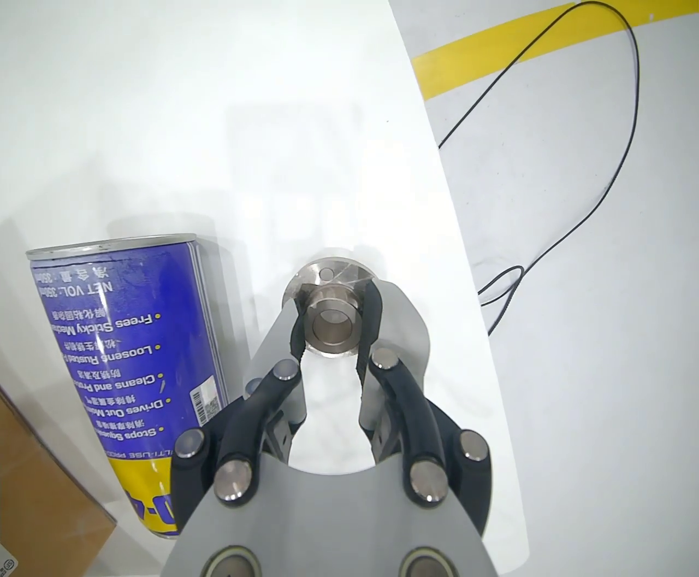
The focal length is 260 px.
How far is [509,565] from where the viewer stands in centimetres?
23.2

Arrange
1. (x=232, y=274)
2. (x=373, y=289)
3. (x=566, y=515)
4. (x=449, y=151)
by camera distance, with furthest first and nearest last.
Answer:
(x=566, y=515), (x=449, y=151), (x=232, y=274), (x=373, y=289)

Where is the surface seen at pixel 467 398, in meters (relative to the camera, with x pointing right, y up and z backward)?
(0.081, -0.078, -0.177)

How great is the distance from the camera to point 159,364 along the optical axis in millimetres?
111

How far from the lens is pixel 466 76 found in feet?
1.936

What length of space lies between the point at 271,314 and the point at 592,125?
889 mm

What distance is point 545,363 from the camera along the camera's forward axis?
0.763 meters

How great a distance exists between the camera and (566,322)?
2.398 ft

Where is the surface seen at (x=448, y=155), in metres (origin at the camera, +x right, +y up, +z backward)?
(0.247, 0.308, -0.636)

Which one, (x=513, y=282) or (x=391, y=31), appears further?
(x=513, y=282)

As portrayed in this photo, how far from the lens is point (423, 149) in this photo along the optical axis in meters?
0.135

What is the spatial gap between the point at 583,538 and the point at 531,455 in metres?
0.582

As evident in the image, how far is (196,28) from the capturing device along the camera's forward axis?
0.402 feet

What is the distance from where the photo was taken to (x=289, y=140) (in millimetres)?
136

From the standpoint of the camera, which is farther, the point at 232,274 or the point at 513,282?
the point at 513,282

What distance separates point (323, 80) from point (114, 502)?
372mm

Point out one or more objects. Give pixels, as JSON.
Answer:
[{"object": "thin black cable", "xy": [637, 82]}]

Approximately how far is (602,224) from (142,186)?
0.952 meters
